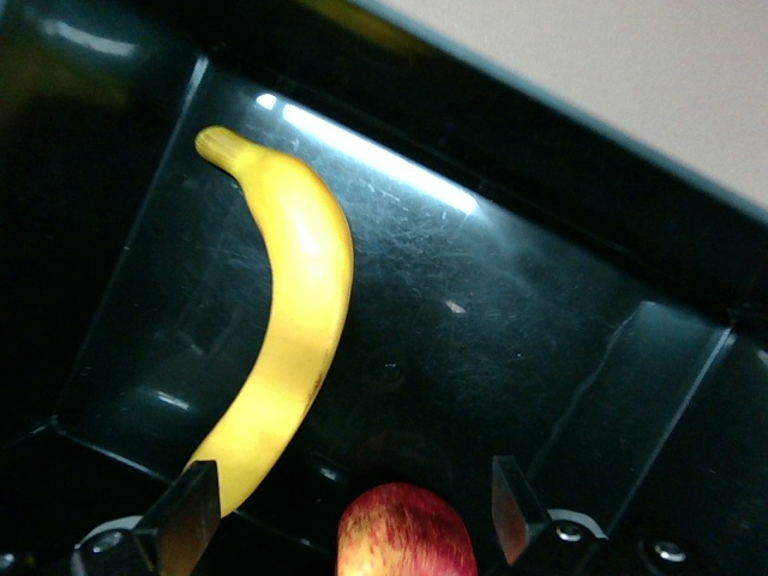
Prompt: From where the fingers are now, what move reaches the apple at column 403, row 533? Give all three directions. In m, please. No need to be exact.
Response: right by 0.02 meters, down by 0.04 meters, forward by 0.03 meters

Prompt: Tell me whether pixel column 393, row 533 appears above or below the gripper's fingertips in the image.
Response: below

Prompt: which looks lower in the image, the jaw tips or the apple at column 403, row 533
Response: the apple at column 403, row 533

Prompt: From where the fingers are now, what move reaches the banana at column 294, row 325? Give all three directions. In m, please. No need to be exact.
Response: left by 0.03 meters, up by 0.04 meters, forward by 0.04 meters

